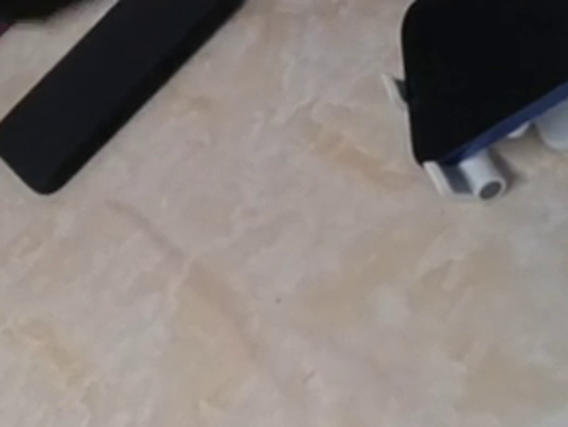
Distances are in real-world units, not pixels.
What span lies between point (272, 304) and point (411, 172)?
0.240ft

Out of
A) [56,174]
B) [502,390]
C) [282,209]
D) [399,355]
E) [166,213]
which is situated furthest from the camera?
[56,174]

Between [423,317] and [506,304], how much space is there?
0.029m

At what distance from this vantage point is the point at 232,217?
0.410 meters

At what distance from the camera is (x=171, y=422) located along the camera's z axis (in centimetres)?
36.5

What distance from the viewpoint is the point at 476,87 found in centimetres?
34.5

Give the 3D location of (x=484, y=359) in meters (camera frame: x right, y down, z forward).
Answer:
(0.066, 0.048, 0.325)

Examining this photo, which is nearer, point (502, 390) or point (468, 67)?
point (502, 390)

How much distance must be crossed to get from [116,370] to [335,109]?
0.460 ft

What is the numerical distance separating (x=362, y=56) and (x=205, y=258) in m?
0.112

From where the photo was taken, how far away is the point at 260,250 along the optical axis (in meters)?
0.393

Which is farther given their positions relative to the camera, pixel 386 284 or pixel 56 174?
pixel 56 174

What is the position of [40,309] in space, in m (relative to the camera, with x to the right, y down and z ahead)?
(-0.106, 0.042, 0.429)

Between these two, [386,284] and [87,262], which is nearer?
[386,284]

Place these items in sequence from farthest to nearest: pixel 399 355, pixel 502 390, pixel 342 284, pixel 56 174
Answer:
pixel 56 174 → pixel 342 284 → pixel 399 355 → pixel 502 390

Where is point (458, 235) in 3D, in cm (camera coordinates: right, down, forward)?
(6.3, 0.8, 35.7)

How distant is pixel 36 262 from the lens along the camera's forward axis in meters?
0.448

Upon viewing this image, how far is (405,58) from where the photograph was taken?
1.268 feet

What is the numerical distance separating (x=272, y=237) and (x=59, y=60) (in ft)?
0.667

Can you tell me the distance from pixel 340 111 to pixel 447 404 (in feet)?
0.473

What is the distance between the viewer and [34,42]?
55.6 cm

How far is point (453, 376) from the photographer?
1.071 feet

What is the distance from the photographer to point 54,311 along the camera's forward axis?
42.4 cm
